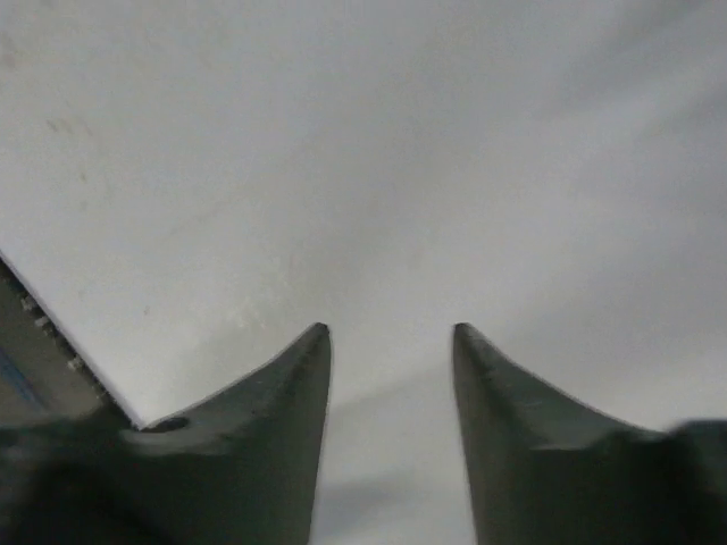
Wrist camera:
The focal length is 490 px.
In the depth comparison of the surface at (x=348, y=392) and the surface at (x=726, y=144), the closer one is the surface at (x=726, y=144).
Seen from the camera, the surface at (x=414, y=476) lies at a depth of 280 mm.
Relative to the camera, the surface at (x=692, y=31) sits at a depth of 159 mm.
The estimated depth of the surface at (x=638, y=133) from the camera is 176 mm.
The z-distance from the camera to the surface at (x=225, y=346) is 283 mm.
